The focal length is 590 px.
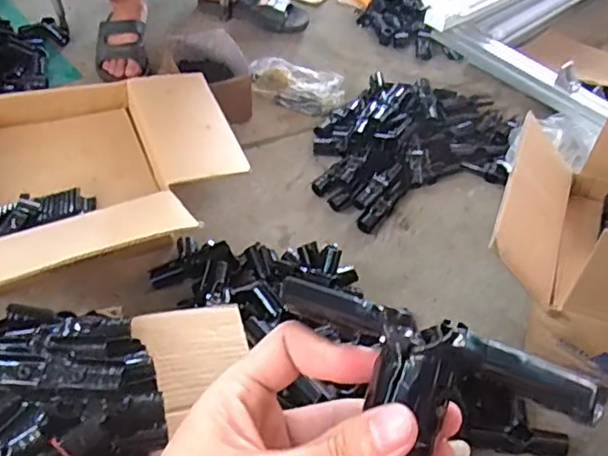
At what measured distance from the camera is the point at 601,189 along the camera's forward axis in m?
1.012

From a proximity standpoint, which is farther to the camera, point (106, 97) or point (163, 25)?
point (163, 25)

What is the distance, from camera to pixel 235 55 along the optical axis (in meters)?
1.239

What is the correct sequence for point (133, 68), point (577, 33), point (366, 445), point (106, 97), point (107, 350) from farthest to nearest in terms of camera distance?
point (577, 33) → point (133, 68) → point (106, 97) → point (107, 350) → point (366, 445)

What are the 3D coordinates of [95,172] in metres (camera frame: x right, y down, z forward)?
(-0.334, -0.089, 0.947)

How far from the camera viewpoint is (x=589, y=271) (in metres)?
0.770

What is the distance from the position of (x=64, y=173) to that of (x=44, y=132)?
8.4 cm

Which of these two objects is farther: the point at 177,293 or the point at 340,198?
the point at 340,198

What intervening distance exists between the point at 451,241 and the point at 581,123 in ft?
1.215

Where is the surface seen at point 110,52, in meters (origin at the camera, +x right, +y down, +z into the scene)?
(-0.417, -0.379, 1.277)

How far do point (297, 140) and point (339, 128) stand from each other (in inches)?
3.51

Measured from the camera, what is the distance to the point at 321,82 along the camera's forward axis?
1.296 m

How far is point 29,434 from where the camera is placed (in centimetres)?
52.7

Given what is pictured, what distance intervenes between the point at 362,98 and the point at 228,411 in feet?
3.542

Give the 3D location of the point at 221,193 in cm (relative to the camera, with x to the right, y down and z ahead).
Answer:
(-14.9, -6.2, 106.8)

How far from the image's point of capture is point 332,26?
1.531 metres

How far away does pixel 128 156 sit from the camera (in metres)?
0.974

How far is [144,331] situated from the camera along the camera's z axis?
68.6 centimetres

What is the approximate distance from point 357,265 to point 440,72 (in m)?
0.616

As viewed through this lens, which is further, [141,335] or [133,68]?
[133,68]

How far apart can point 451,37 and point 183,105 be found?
62.6 centimetres

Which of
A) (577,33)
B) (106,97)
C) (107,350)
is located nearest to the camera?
(107,350)

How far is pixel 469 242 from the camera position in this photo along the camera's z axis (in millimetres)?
1049
